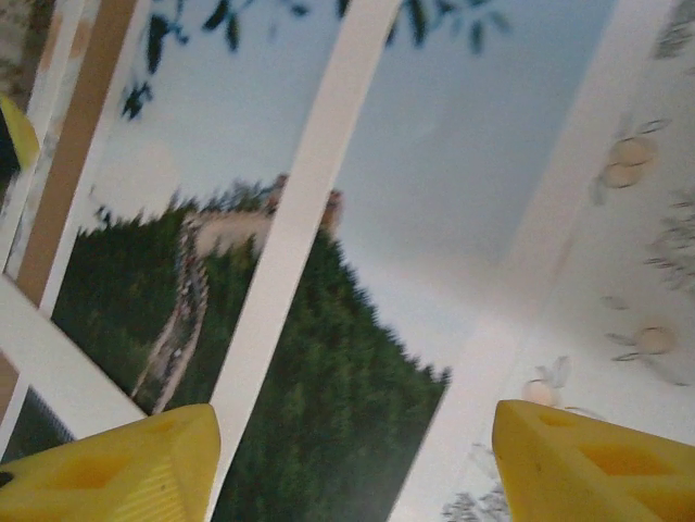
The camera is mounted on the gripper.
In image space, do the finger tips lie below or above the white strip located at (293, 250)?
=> Below
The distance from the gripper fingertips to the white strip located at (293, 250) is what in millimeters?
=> About 112 millimetres
